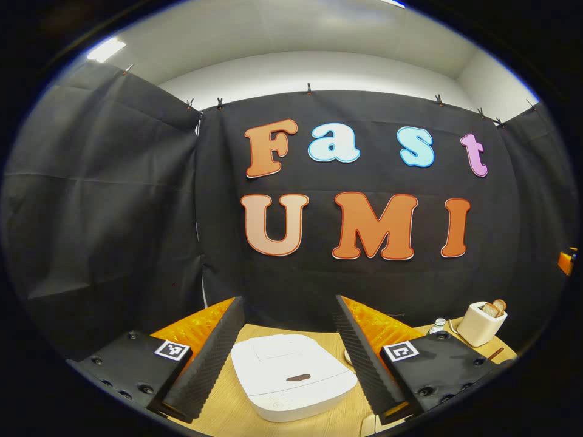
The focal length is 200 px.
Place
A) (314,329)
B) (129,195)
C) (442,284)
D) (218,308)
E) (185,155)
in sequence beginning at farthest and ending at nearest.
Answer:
(185,155)
(314,329)
(442,284)
(129,195)
(218,308)

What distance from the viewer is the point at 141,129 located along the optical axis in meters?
0.59

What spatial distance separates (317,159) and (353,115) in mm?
331

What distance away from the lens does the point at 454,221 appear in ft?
2.10

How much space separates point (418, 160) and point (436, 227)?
0.34 m

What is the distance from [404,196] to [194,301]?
45.97 inches

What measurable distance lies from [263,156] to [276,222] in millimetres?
364

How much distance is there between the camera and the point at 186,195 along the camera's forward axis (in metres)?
0.90

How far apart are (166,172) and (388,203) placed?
3.356ft

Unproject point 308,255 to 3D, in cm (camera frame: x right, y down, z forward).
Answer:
(7.1, 18.1, 81.2)

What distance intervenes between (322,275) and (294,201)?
1.259 feet

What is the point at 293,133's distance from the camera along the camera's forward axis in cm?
85.1

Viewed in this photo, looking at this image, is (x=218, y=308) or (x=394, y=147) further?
(x=394, y=147)

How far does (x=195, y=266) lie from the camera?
910 millimetres

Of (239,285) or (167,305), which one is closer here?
(167,305)

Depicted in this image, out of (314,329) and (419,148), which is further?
(314,329)

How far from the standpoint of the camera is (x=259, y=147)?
890 millimetres

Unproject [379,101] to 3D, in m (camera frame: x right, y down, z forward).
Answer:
(0.456, -0.683, 0.749)

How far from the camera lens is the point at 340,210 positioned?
783 millimetres

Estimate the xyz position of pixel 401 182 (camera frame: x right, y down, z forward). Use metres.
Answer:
(0.467, -0.175, 0.719)

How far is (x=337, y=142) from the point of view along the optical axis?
31.36 inches

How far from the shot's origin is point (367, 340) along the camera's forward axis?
0.07m

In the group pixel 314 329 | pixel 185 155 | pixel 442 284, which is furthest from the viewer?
pixel 185 155
